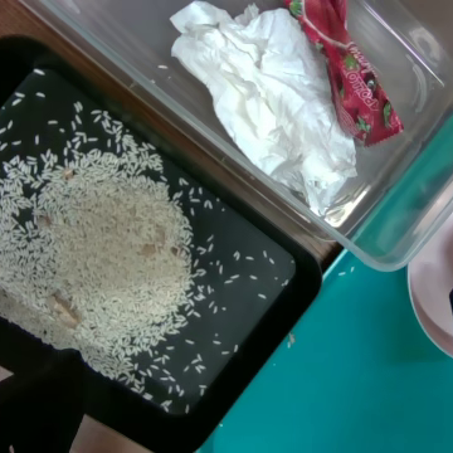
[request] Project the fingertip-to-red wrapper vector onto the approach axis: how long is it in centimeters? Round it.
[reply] Still 22 cm.
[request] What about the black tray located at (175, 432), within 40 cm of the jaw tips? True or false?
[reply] True
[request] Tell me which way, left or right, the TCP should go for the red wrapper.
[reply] Right, as far as I can tell.
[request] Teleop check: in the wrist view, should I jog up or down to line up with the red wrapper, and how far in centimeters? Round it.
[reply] 1 cm up in the tool frame.
